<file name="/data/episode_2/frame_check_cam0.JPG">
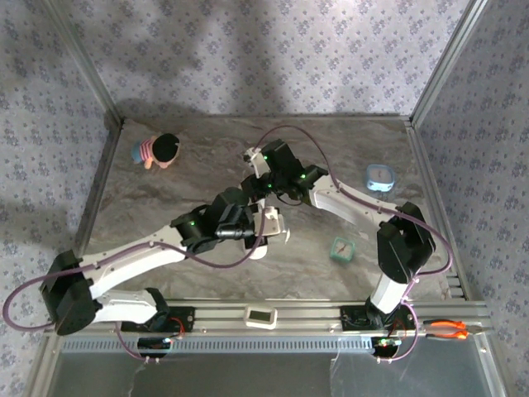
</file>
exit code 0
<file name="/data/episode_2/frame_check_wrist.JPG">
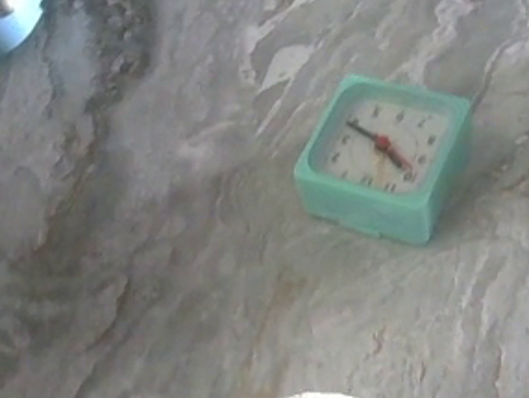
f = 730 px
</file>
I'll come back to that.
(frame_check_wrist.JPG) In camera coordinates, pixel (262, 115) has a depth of 38.6 cm.
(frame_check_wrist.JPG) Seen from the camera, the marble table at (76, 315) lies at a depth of 34.6 cm.
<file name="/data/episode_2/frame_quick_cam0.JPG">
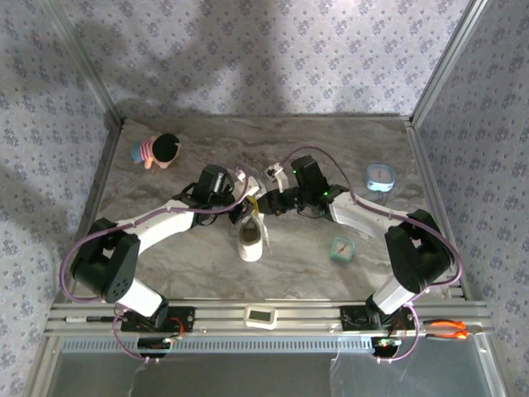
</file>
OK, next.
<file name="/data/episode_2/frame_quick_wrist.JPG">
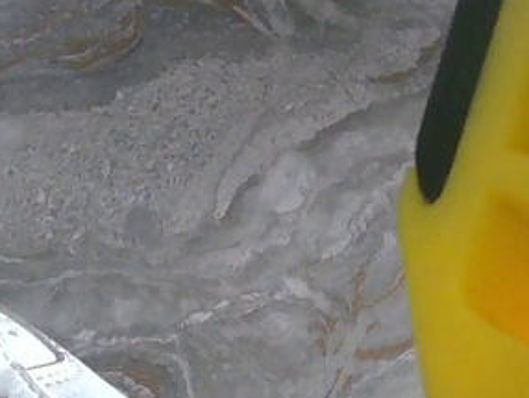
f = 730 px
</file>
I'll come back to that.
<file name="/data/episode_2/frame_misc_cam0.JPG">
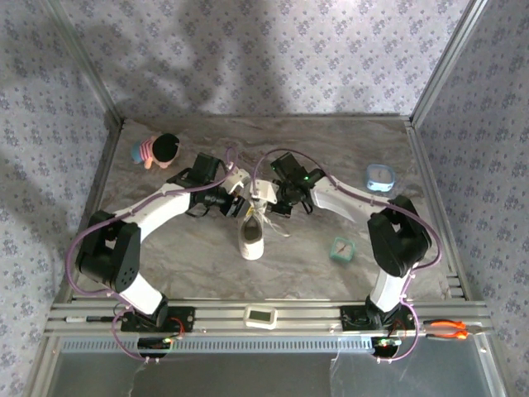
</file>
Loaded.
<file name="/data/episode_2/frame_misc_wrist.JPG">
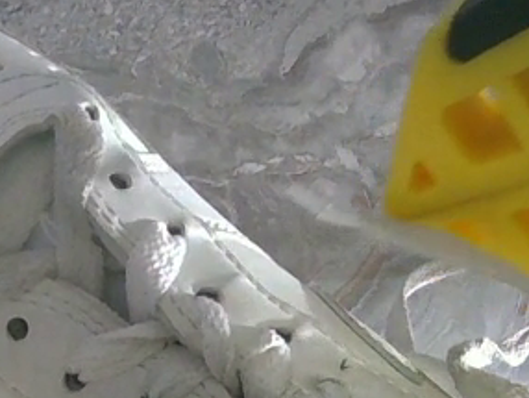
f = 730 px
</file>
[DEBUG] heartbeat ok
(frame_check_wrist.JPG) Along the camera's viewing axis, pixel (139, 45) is 44.3 cm out.
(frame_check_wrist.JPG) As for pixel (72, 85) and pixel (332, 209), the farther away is pixel (72, 85).
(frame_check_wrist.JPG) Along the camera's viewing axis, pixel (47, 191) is 39.8 cm out.
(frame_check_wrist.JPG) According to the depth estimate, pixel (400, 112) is 32.4 cm from the camera.
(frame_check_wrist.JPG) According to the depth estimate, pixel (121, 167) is 39.3 cm from the camera.
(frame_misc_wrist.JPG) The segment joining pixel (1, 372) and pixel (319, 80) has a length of 14.9 cm.
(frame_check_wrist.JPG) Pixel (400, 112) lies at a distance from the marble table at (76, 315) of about 17.8 cm.
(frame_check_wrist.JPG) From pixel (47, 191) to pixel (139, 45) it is 10.8 cm.
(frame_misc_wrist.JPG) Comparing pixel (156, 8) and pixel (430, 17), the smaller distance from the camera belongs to pixel (156, 8).
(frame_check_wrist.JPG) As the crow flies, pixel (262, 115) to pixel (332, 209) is 8.1 cm.
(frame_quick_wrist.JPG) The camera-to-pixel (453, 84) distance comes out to 6.6 cm.
